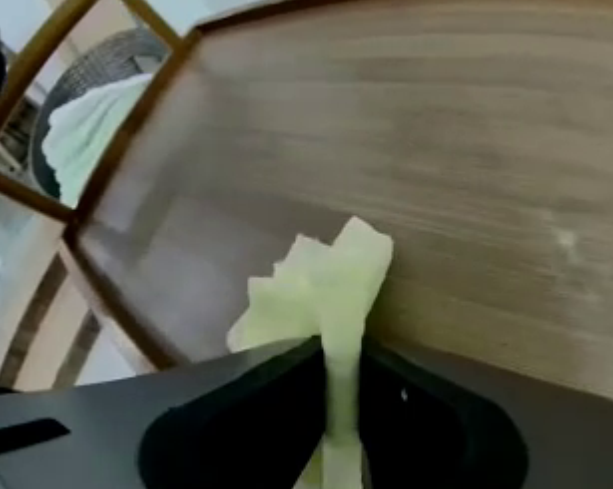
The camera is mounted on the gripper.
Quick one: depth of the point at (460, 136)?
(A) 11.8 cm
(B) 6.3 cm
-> A
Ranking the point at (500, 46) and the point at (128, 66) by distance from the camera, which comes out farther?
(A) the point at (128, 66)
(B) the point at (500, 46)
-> A
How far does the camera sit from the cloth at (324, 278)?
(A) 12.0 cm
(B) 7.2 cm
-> A
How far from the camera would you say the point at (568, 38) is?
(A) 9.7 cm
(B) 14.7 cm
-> A
